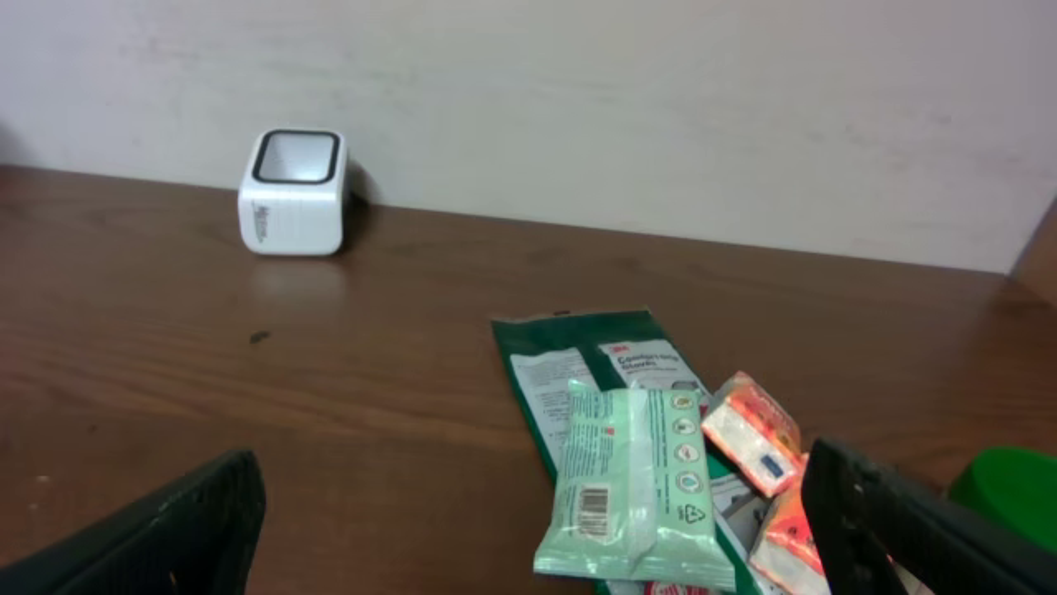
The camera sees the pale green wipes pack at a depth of 24.3cm.
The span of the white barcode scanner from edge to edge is 8.8cm.
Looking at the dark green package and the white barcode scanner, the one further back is the white barcode scanner.
